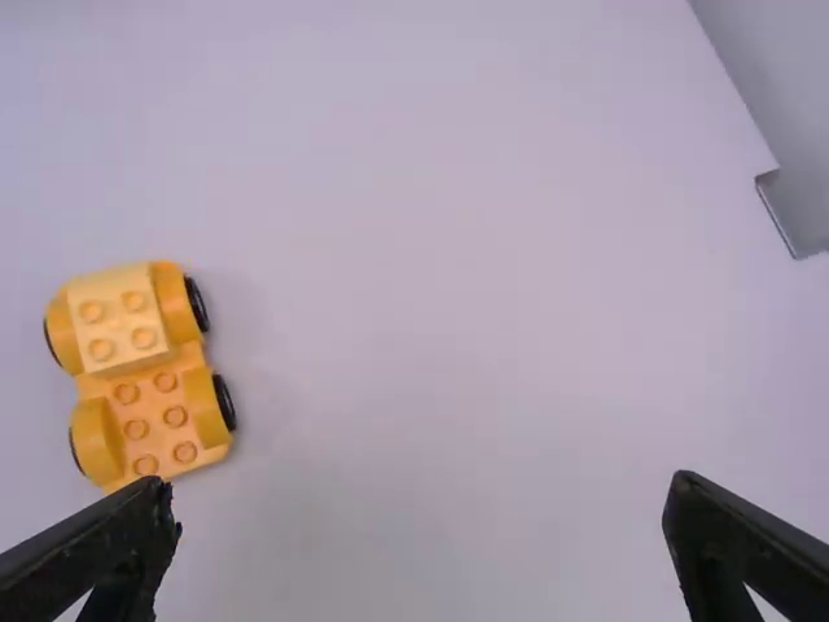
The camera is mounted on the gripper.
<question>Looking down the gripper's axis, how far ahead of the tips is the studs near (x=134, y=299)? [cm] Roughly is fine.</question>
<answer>approx. 12 cm</answer>
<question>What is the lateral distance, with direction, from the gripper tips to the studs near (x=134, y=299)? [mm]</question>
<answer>left by 116 mm</answer>
